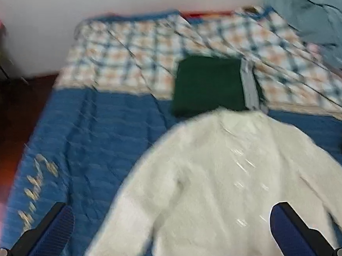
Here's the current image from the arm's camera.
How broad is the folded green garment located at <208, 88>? 30.7 centimeters
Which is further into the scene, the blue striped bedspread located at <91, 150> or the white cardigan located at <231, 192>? The blue striped bedspread
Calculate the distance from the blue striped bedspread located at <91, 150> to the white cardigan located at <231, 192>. 48.8 centimeters
